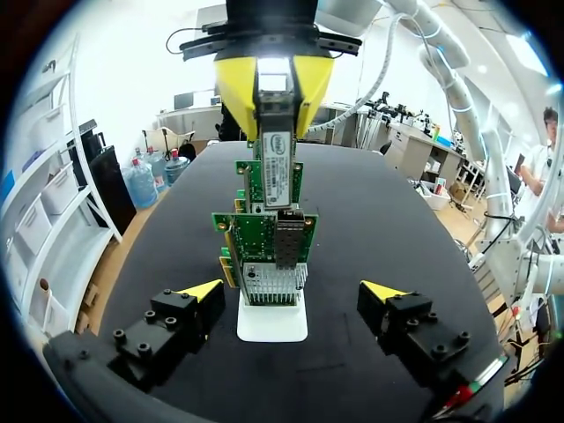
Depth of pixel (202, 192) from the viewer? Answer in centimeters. 38.0
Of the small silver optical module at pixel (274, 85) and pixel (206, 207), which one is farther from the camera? pixel (206, 207)
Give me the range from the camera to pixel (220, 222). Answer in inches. 4.4
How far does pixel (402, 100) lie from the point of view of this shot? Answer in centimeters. 224.1
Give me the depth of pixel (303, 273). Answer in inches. 5.6
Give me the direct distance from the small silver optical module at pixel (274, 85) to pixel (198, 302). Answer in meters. 0.099
